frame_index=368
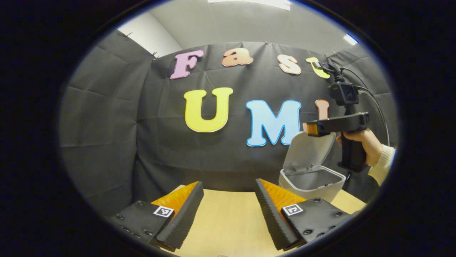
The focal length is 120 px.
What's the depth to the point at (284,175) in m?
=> 0.373 m
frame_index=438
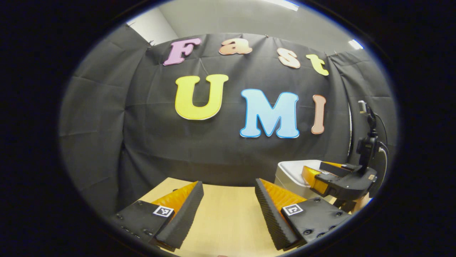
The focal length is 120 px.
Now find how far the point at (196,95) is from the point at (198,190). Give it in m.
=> 0.709 m
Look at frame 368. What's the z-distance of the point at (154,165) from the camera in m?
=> 0.805 m
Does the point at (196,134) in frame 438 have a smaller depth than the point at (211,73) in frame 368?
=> Yes
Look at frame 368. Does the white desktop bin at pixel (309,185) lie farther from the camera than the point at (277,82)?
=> No
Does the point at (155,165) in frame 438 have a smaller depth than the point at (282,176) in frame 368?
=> No
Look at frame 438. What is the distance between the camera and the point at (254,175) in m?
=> 0.704 m
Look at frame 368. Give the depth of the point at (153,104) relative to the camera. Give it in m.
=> 0.826 m
